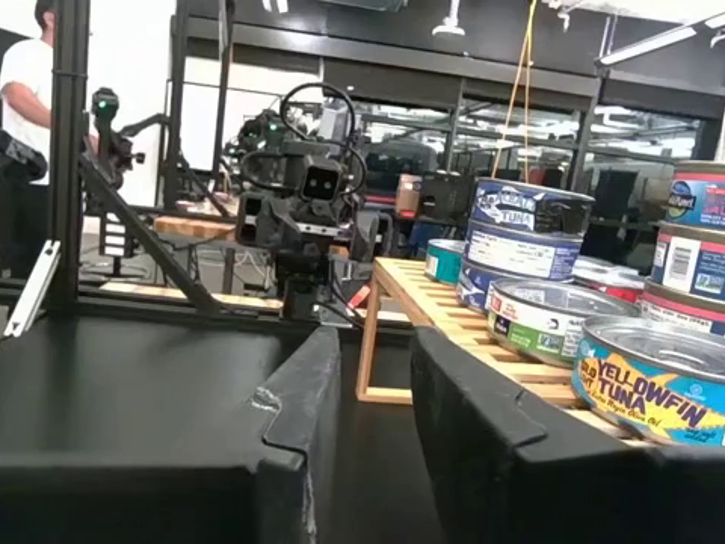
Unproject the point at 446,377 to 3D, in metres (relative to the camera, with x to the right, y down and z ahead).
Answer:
(0.013, 0.017, 0.081)

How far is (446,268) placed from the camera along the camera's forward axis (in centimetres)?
45.4

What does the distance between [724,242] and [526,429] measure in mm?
308

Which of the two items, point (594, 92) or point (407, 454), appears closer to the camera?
point (407, 454)

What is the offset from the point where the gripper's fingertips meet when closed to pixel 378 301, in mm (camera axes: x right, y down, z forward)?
(12, 15, 440)

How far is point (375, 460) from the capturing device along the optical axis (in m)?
0.443

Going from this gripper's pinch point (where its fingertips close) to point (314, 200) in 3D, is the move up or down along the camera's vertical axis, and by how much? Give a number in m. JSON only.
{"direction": "up", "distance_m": 0.104}

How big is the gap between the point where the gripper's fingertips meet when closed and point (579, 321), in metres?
0.194

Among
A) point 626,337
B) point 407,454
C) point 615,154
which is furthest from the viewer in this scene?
point 615,154

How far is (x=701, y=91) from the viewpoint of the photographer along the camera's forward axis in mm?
3876

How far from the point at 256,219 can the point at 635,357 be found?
1.406 feet

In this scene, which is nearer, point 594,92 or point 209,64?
point 209,64

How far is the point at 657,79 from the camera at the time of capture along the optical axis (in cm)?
389.7

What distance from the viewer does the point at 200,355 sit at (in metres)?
0.611

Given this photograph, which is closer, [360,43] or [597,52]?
[360,43]

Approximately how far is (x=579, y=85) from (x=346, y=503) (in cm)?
414.7

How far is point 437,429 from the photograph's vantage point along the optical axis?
0.087 metres

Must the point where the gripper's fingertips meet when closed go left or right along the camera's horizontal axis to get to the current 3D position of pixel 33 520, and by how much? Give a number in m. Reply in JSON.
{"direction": "left", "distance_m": 0.029}

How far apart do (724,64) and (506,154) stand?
171.2cm

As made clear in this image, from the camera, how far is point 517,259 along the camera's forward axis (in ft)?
1.190

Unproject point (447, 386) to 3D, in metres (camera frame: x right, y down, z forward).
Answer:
(0.014, 0.018, 0.080)

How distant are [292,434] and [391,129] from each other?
3898 mm

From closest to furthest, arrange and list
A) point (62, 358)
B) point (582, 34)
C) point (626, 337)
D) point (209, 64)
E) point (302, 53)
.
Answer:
point (626, 337)
point (62, 358)
point (209, 64)
point (302, 53)
point (582, 34)

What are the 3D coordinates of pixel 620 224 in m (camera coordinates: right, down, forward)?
(2.180, -0.405, 4.275)

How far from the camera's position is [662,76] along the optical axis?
12.749 feet

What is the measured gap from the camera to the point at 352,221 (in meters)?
0.602

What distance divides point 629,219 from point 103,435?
466.7 centimetres
